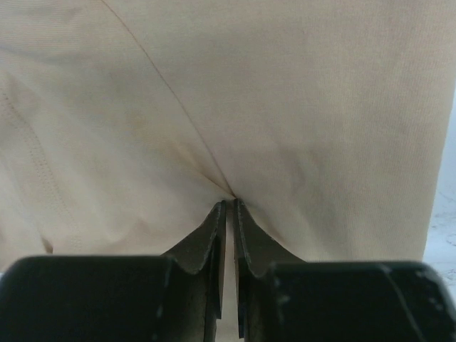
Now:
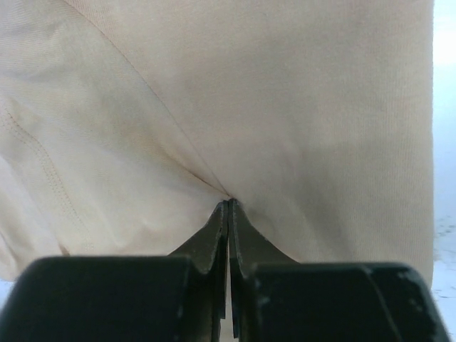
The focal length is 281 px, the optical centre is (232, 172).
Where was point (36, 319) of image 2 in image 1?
on the gripper
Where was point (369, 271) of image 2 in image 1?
on the gripper
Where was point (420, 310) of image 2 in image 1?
on the gripper
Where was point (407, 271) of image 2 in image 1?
on the gripper
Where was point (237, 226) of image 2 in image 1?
on the gripper
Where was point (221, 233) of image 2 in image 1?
on the gripper
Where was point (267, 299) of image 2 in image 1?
on the gripper
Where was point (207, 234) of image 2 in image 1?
on the gripper
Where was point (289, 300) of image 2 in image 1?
on the gripper
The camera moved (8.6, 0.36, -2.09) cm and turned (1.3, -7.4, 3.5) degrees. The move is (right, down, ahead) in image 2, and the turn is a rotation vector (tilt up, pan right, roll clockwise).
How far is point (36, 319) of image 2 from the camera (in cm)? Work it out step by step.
In image 1: it moves with the camera, so can't triangulate
Depth by eye ≈ 3.0 cm
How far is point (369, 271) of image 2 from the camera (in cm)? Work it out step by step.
In image 1: it moves with the camera, so can't triangulate
Depth by eye ≈ 3.3 cm
